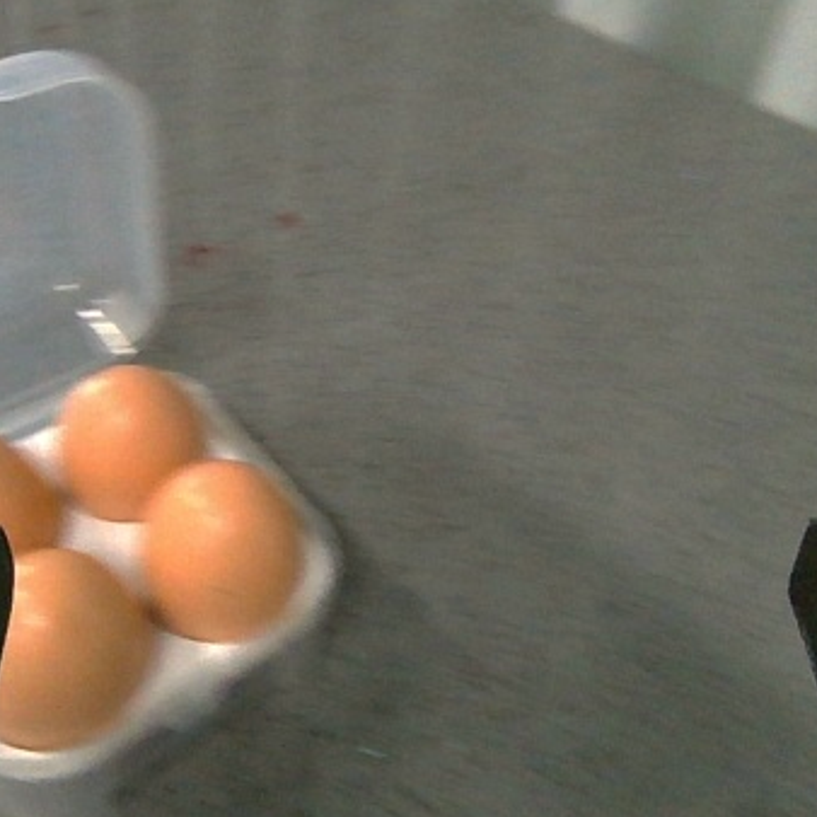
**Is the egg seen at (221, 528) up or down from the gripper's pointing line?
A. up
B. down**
B

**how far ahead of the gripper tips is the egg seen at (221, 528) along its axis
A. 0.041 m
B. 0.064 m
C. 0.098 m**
C

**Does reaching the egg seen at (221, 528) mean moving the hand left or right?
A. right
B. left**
B

